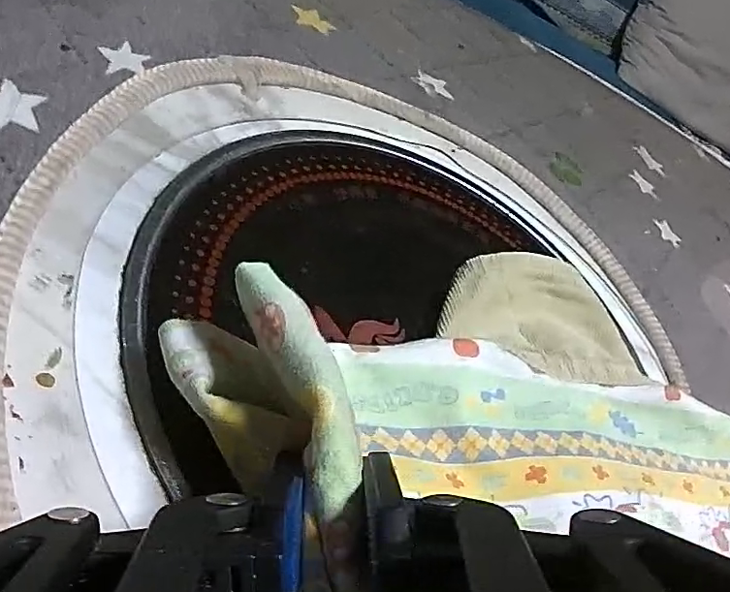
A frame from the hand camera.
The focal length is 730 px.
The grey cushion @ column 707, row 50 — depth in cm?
176.5 cm
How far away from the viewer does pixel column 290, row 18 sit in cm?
35.5 cm
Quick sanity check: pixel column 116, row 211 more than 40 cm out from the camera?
No
